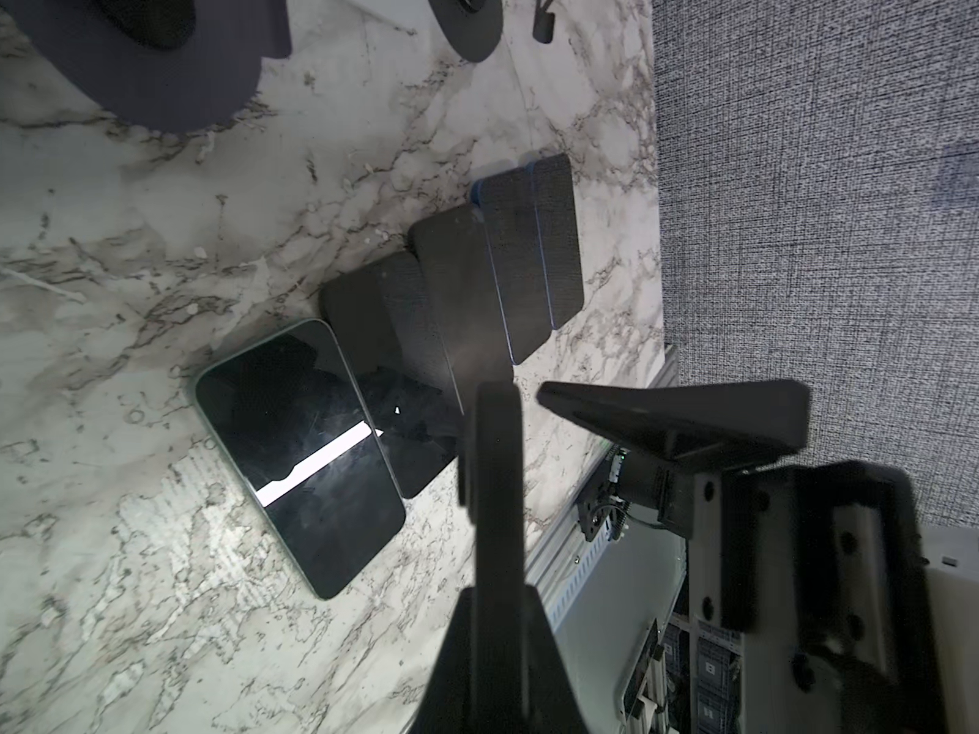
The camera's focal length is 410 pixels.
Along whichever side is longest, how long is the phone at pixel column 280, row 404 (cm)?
14 centimeters
